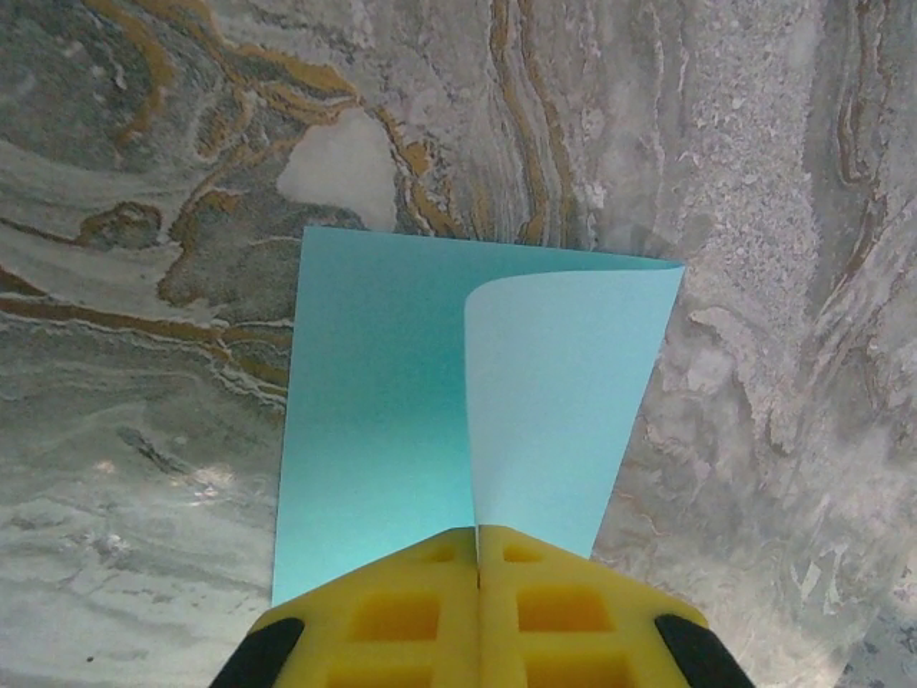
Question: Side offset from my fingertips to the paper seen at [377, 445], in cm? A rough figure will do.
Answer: 2 centimetres to the left

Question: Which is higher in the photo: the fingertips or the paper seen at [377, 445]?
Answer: the paper seen at [377, 445]

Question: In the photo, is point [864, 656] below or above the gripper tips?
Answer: below

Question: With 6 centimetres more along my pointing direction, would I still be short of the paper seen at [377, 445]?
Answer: no

